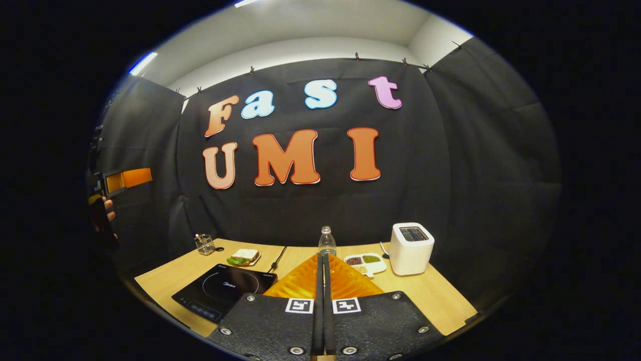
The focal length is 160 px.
How far off is the surface at (358, 144) from whoever took this picture? [centimetres] Round it.
Roughly 74 centimeters
camera distance: the surface at (214, 133) less than the surface at (262, 274)? Return a boolean.
False
What depth does the camera see the surface at (429, 167) at? [centimetres] Round it.
Roughly 69 centimeters
